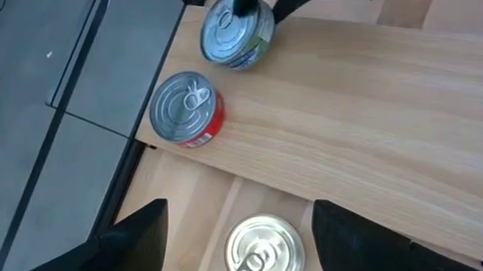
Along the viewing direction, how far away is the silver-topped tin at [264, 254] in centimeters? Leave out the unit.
33.6
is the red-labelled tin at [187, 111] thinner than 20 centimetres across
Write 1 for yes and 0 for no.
1
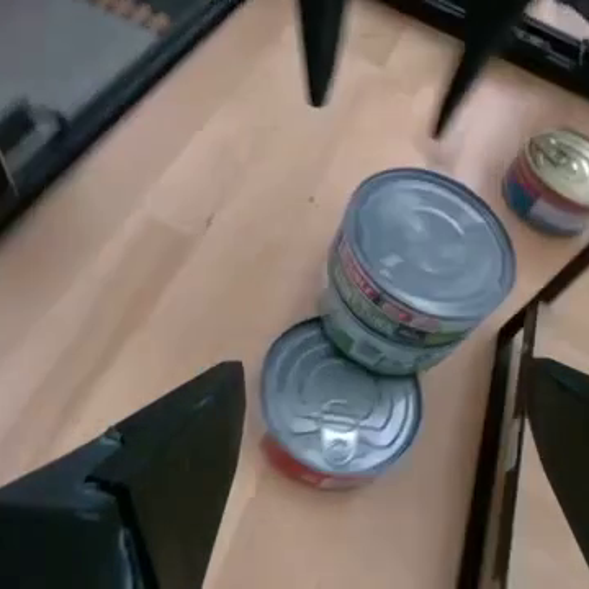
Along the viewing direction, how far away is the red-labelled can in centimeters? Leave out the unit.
26.6
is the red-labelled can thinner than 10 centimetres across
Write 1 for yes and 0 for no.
1
